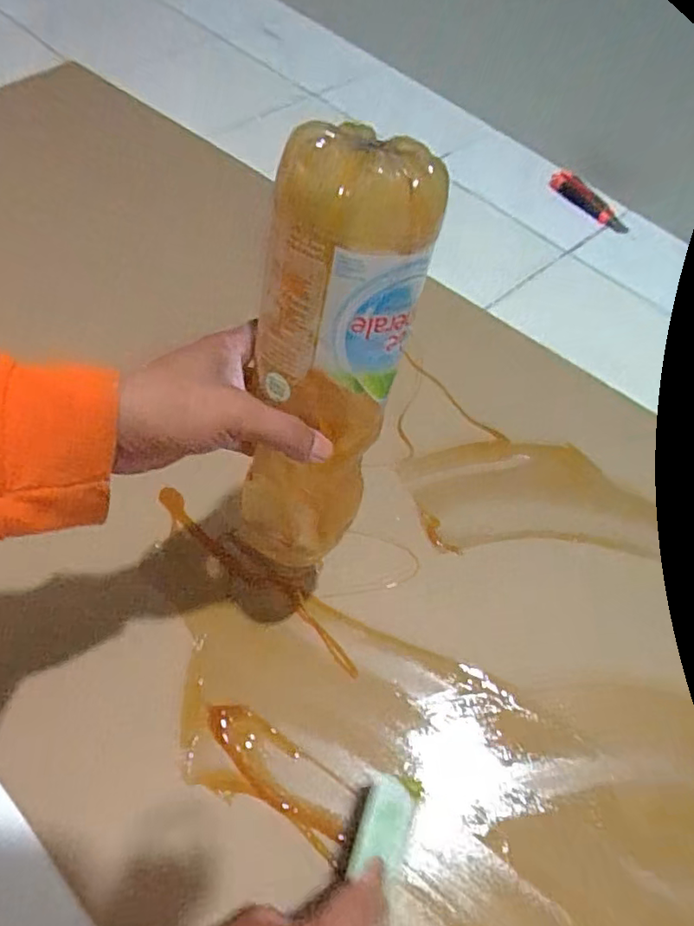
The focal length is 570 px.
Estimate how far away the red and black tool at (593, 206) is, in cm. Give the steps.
Edges: (553, 174), (628, 232)
Actual size across the view ~ 15.2 cm
Apparent size = sqrt((628 - 553)**2 + (232 - 174)**2) = 95 px
Distance from the camera = focal length * actual size / apparent size = 570 * 15.2 / 95 = 91.2 cm
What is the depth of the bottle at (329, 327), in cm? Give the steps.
Edges: (375, 131), (248, 570)
Actual size across the view ~ 28.1 cm
Apparent size = sqrt((375 - 248)**2 + (570 - 131)**2) = 457 px
Distance from the camera = focal length * actual size / apparent size = 570 * 28.1 / 457 = 35.0 cm
